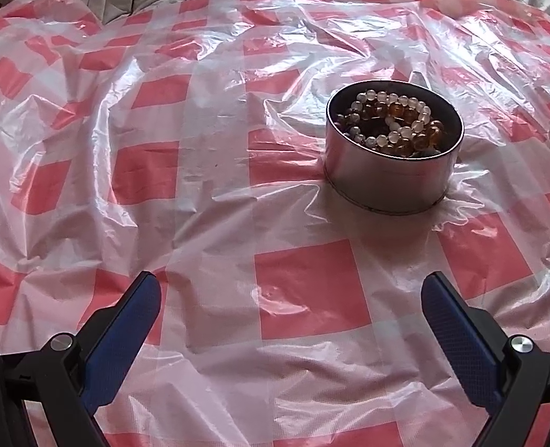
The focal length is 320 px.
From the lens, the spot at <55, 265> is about 19.2 centimeters away.
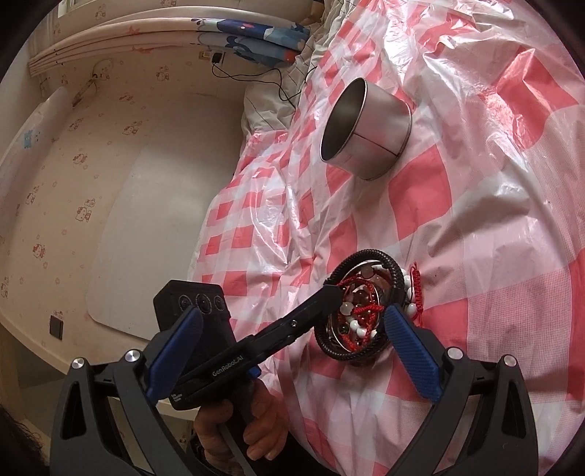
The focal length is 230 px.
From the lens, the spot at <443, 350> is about 6.7 centimeters away.
